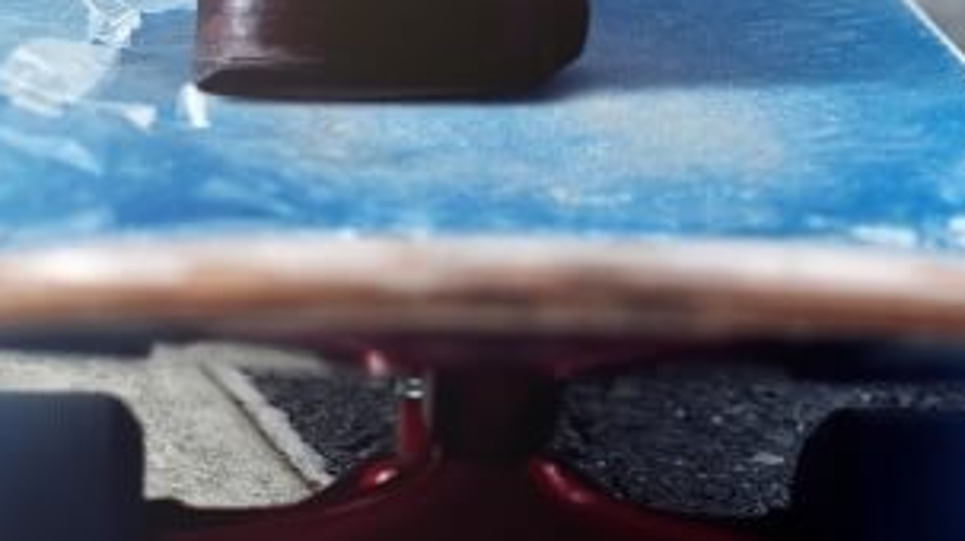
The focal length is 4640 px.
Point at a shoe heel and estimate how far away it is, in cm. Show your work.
Location: (383, 20)
Opposite edges: (195, 27), (587, 17)
Span in pixels = √((587 − 195)² + (27 − 17)²) = 392 px
Actual span ≈ 7.7 cm
Distance = focal length × actual span ÷ span in pixels = 4640 × 7.7 ÷ 392 = 91.1 cm
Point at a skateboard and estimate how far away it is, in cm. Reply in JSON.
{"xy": [466, 237], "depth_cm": 81.9}
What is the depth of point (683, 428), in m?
1.03
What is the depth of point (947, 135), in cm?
91.4
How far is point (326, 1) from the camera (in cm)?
90.8
